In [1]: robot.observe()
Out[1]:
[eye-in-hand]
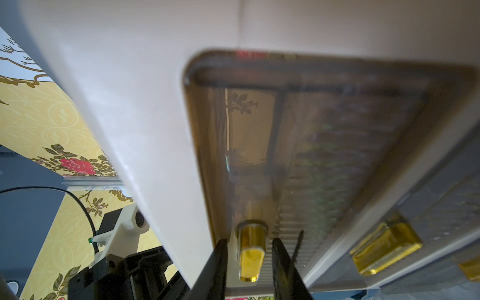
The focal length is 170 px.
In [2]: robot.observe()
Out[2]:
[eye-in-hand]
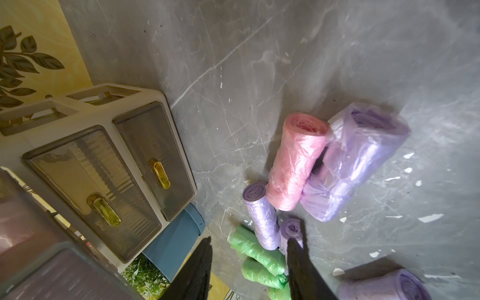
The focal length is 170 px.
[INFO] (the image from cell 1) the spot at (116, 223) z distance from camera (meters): 0.20
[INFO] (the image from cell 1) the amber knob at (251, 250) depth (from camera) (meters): 0.09
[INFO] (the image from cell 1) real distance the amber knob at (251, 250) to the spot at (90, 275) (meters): 0.15
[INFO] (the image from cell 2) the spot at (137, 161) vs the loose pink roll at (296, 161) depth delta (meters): 0.09
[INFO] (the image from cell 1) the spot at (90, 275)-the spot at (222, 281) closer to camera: spot at (222, 281)
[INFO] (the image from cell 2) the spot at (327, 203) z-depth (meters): 0.15
